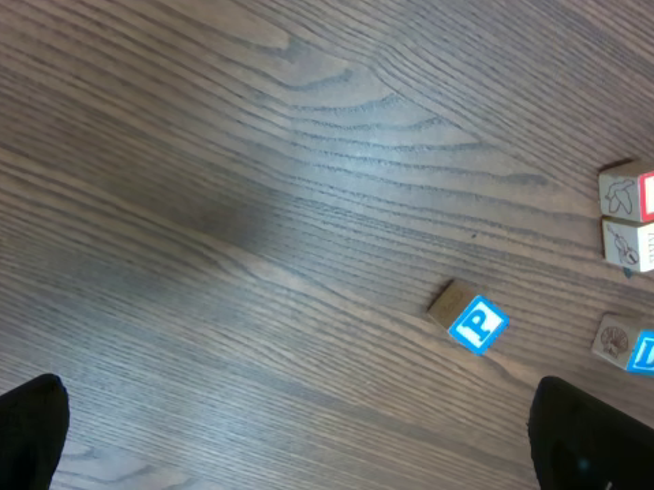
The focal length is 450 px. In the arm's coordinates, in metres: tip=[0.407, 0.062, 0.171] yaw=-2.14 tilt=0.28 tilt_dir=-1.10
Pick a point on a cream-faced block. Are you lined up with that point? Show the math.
Cream-faced block: at (641, 245)
Where the gripper would land: (248, 237)
Gap right in the image ≈ 0.242 m
Gap up in the image ≈ -0.002 m
Image right, in the arm's axes = (cos(yaw), sin(yaw)) = (cos(-2.14), sin(-2.14)) = (-0.539, -0.842)
Image up, in the arm's axes = (-sin(yaw), cos(yaw)) = (0.842, -0.539)
Move = gap right · image right + gap up · image up = 0.242 · (-0.539, -0.842) + (-0.002) · (0.842, -0.539) = (-0.132, -0.203) m
Goal = tip + move = (0.407, 0.062) + (-0.132, -0.203) = (0.275, -0.141) m
Distance to move = √((-0.132)² + (-0.203)²) = 0.242 m
Lined up (within 0.02 m)? 0.242 ≥ 0.02, so no
